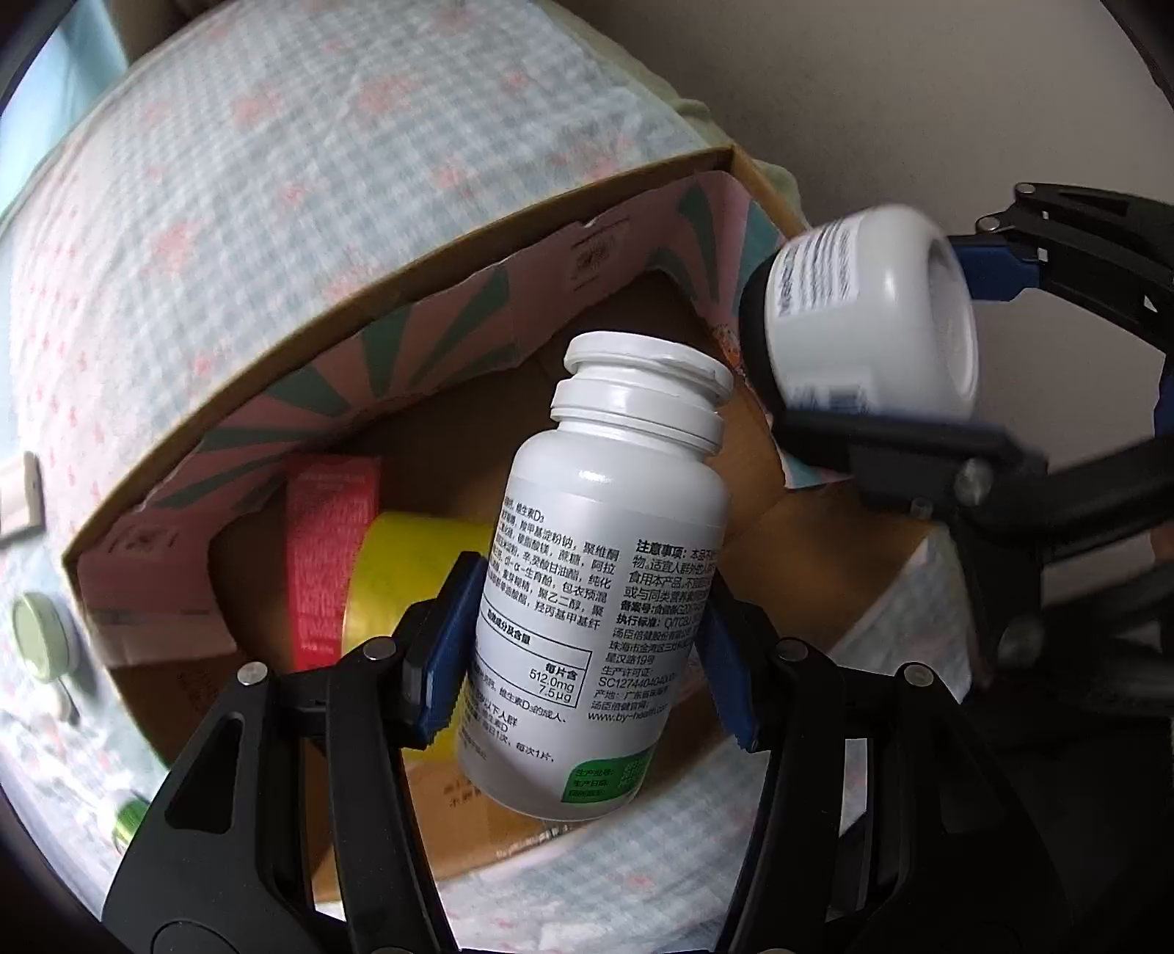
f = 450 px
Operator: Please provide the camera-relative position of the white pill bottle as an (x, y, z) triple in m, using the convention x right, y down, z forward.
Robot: (0.001, 0.024, 0.076)
